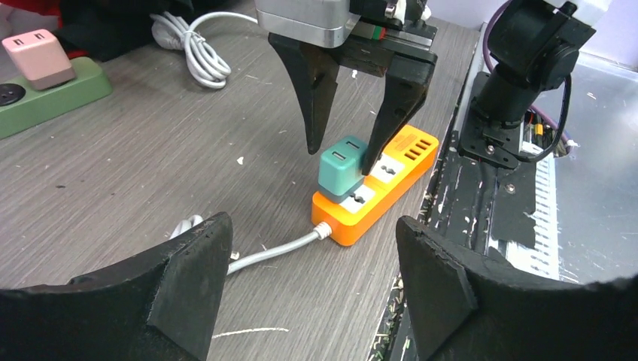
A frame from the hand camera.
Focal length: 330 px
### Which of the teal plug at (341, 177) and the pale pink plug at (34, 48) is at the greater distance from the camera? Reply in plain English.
Checking the teal plug at (341, 177) against the pale pink plug at (34, 48), the farther from the camera turns out to be the pale pink plug.

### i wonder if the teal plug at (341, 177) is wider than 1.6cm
Yes

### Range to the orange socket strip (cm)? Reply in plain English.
The distance from the camera to the orange socket strip is 31.9cm.

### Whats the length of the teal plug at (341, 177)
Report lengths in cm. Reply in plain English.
In real life, the teal plug at (341, 177) is about 5.4cm long.

